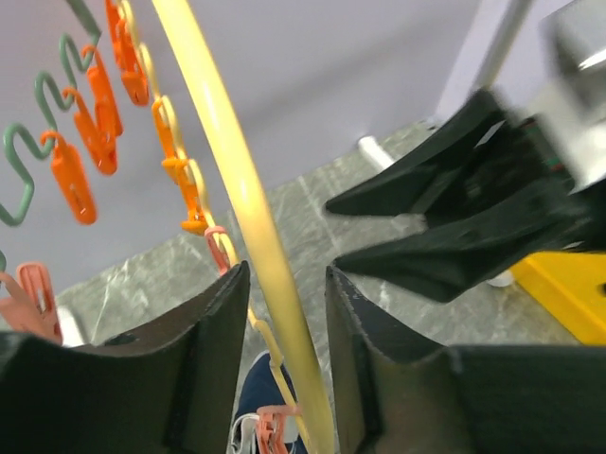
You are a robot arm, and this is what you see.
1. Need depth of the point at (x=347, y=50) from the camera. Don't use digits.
Twenty-two inches.
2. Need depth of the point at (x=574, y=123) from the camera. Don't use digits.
Seven inches.
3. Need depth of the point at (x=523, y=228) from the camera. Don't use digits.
Seven inches.
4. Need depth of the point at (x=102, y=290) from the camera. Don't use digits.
Twenty-one inches.
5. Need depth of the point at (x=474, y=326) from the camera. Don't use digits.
Twenty-one inches.
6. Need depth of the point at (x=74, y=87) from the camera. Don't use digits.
Fourteen inches.
